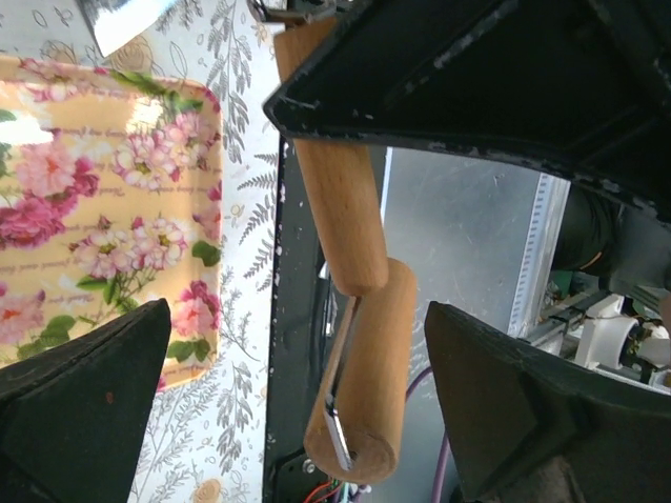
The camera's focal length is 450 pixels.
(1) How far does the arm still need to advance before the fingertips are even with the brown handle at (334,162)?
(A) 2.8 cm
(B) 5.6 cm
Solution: (A) 2.8 cm
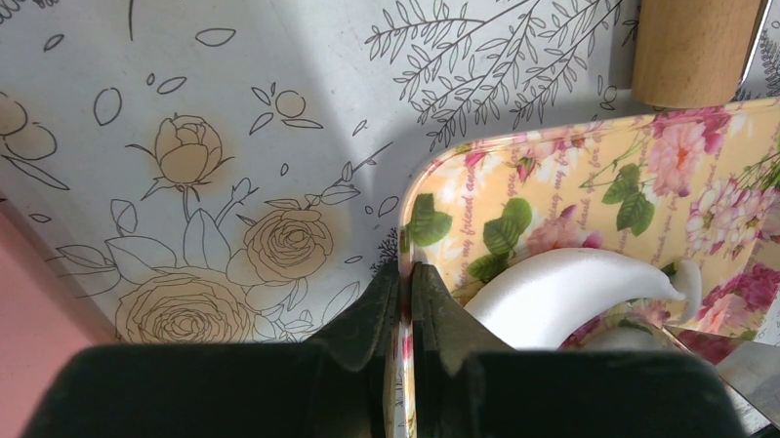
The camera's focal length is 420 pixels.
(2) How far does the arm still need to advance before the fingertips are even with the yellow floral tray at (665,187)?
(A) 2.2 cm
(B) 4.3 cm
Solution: (B) 4.3 cm
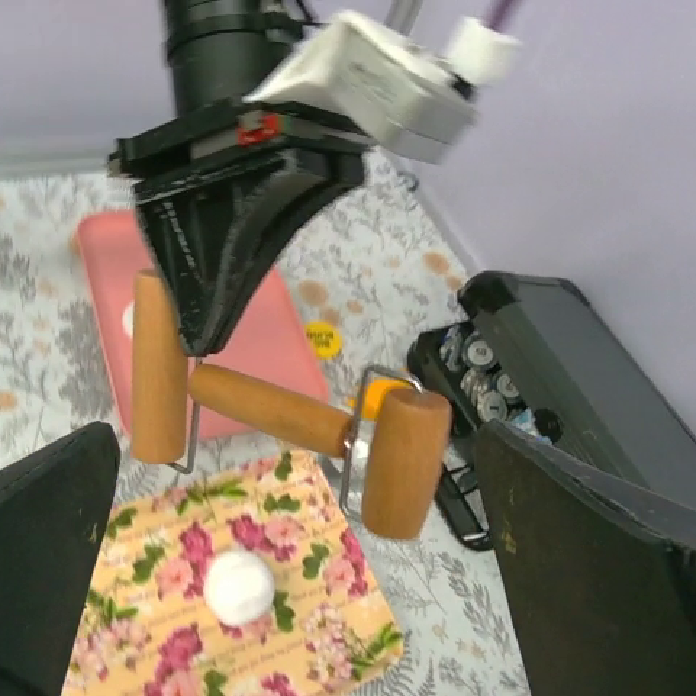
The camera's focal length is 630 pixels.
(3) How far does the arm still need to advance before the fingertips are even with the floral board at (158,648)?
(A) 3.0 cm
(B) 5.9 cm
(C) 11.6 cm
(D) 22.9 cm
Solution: (B) 5.9 cm
